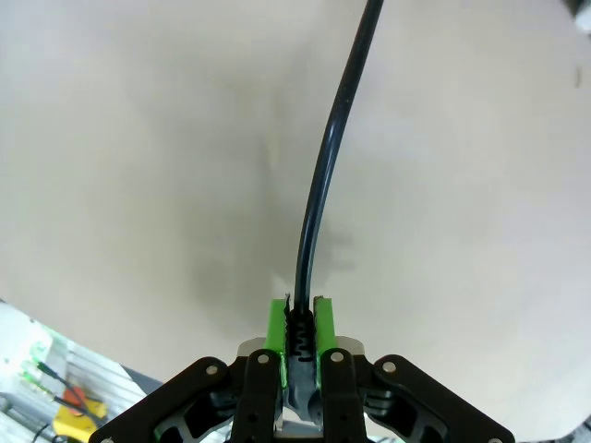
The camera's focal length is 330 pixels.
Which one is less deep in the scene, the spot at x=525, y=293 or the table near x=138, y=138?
table near x=138, y=138

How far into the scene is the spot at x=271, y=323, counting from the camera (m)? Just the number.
0.12

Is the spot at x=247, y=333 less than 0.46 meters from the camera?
yes

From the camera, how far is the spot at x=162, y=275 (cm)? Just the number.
19

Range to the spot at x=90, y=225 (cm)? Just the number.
17

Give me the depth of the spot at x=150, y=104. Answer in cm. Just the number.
15

